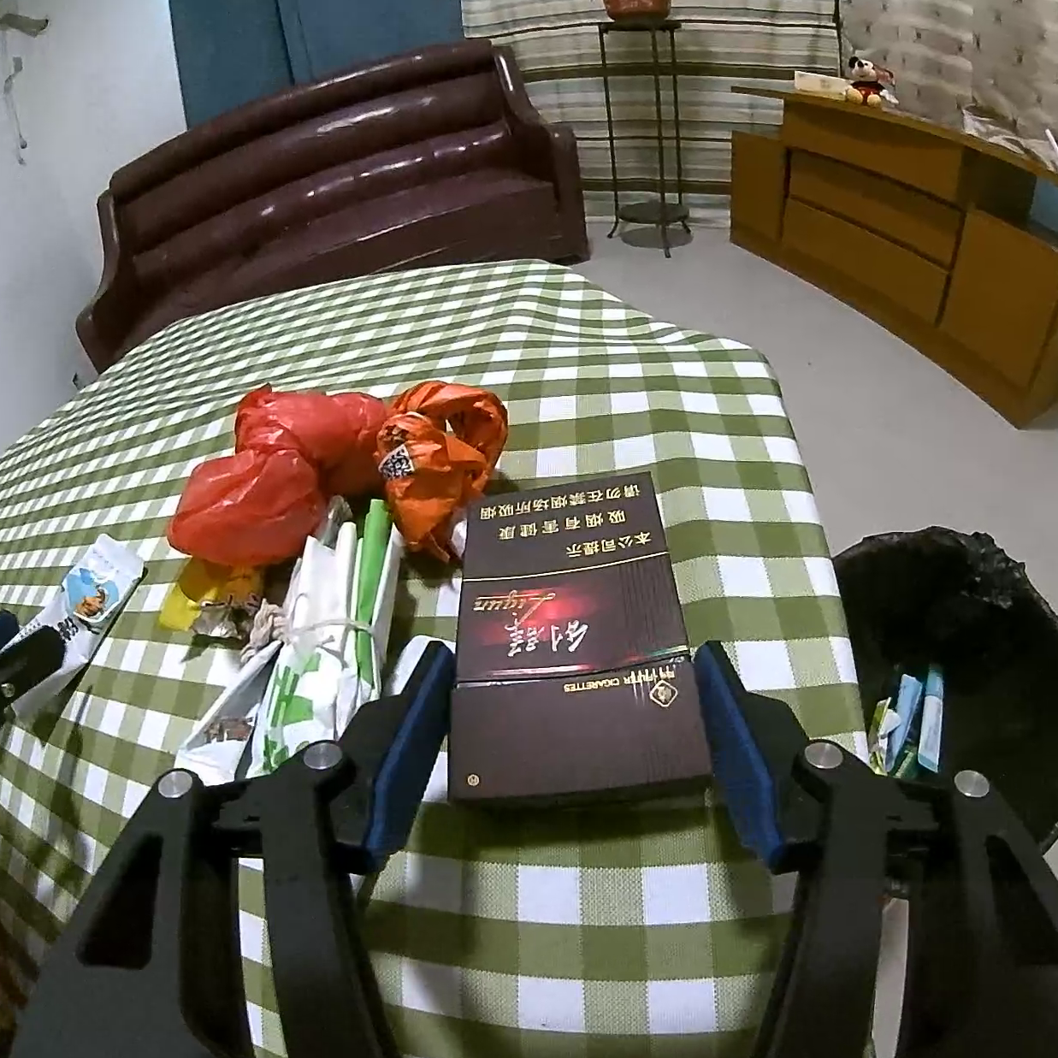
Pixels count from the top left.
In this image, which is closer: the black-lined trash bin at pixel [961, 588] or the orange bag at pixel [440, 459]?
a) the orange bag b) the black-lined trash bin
a) the orange bag
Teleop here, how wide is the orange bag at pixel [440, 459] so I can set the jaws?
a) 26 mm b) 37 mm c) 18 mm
b) 37 mm
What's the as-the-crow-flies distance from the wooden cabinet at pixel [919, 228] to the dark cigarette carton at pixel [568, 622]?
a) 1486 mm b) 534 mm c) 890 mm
a) 1486 mm
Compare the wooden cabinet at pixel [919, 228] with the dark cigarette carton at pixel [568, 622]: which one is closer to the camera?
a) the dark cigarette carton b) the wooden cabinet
a) the dark cigarette carton
